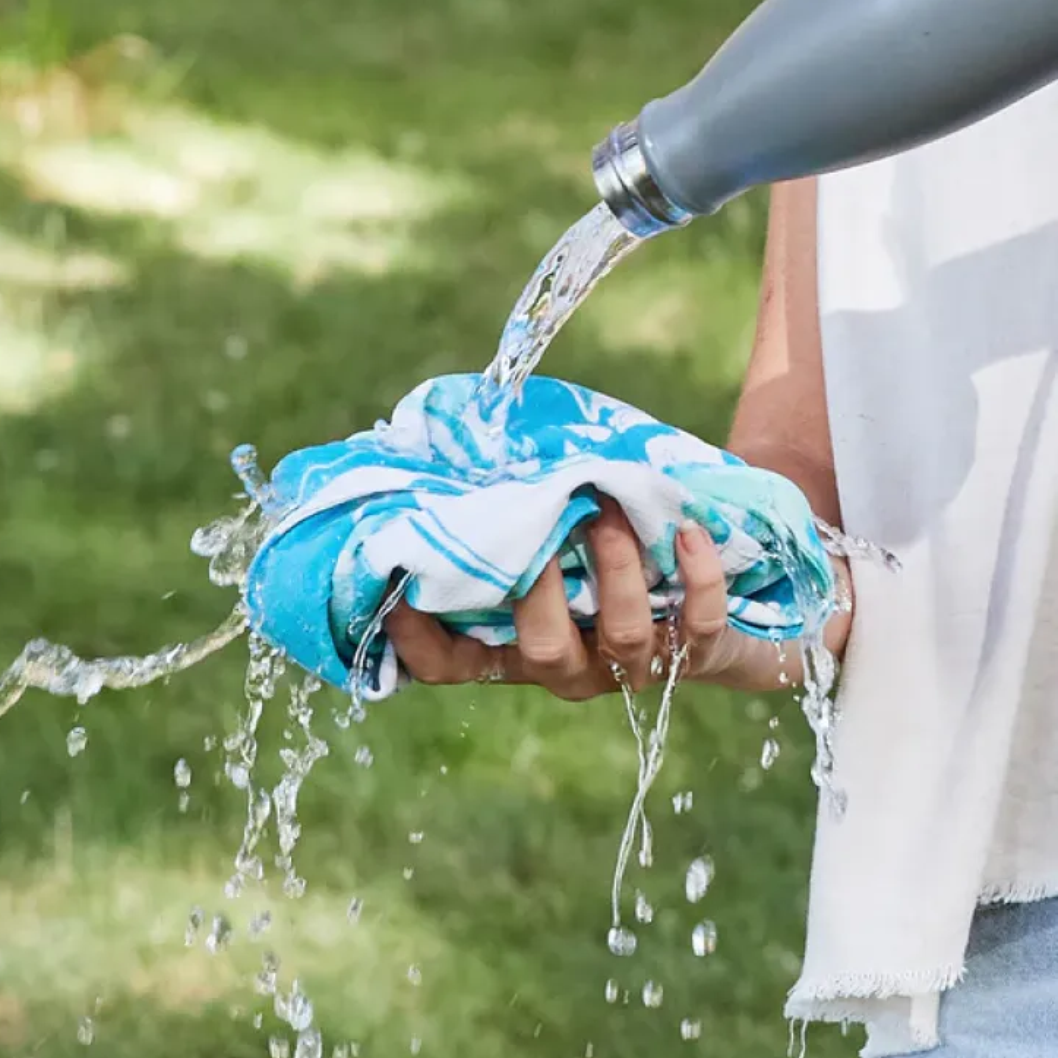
camera to the blue towel seen at (508, 524) distance pls
[inches] -> 39.5 inches.
